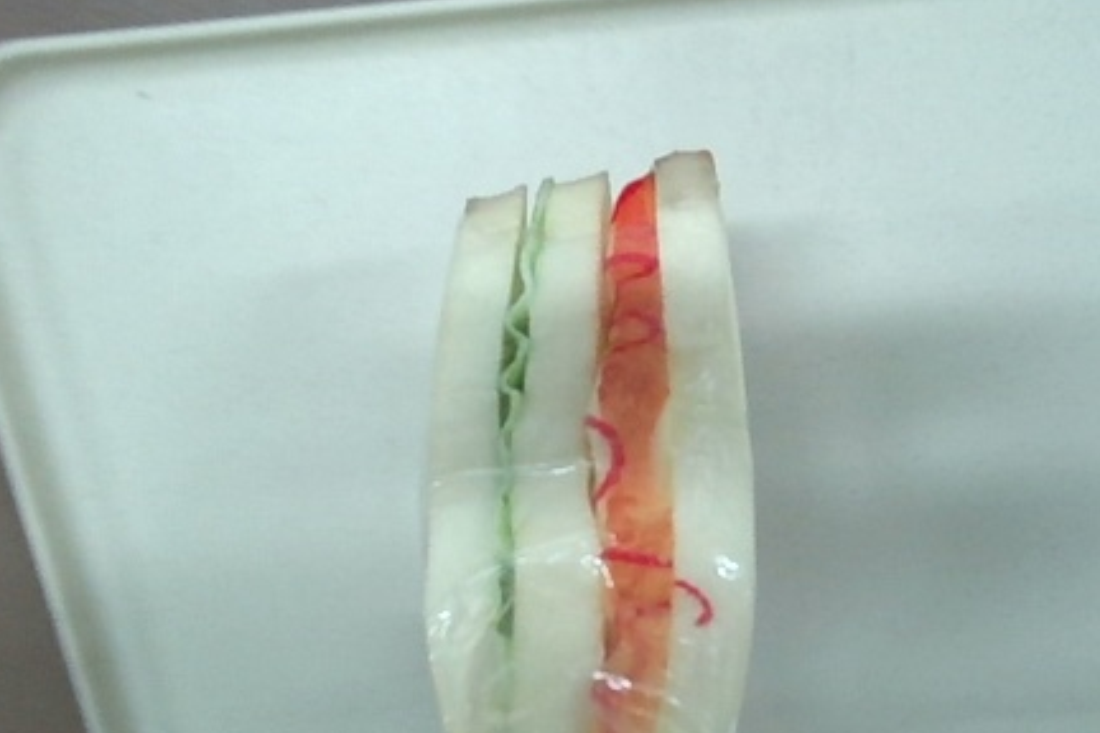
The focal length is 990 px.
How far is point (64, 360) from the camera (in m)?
0.265
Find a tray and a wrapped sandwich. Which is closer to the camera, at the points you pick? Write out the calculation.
Tray: at (1065, 240), depth ≈ 26.6 cm
Wrapped sandwich: at (586, 568), depth ≈ 14.1 cm
Depths: 14.1 < 26.6
Closer: wrapped sandwich
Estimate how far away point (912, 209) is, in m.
0.263
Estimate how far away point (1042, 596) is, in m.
0.298
